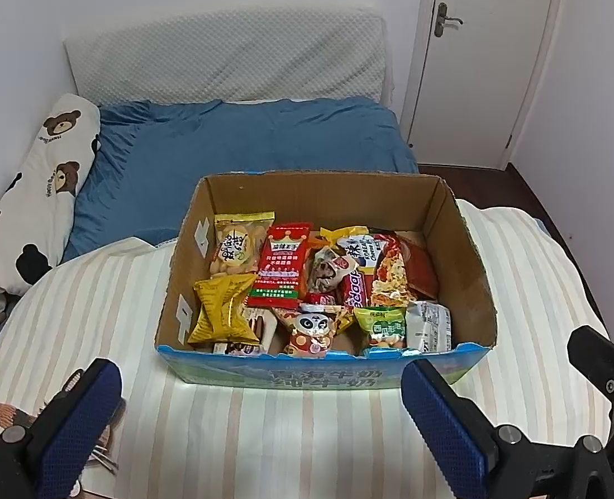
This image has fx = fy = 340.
distance from the blue bed located at (x=246, y=150) to the red crown packet located at (x=282, y=264), in inches? Answer: 35.4 inches.
From the camera, how far is the bear-print pillow located at (x=34, y=194), in inches? Answer: 34.3 inches.
Depth to the noodle pack located at (x=389, y=272), please. I need it in inches. Answer: 16.6 inches.
Estimate the real-world distance between the open cardboard box located at (x=458, y=239) and the striped blanket located at (x=313, y=435). I need it in inches. Answer: 11.2 inches.
Let me know the depth of the open cardboard box located at (x=458, y=239). I need it in inches. Answer: 15.6 inches.
Would you say the yellow crinkled bag located at (x=222, y=310) sits under 33 inches away from the camera? (yes/no) Answer: Yes.
Relative to the striped blanket located at (x=313, y=435), how far back does the red crown packet located at (x=282, y=264) sit, in inches? Answer: 3.3 inches.
Where along the depth axis is the blue bed located at (x=246, y=150), counting from the camera, in inches? Answer: 47.6 inches.
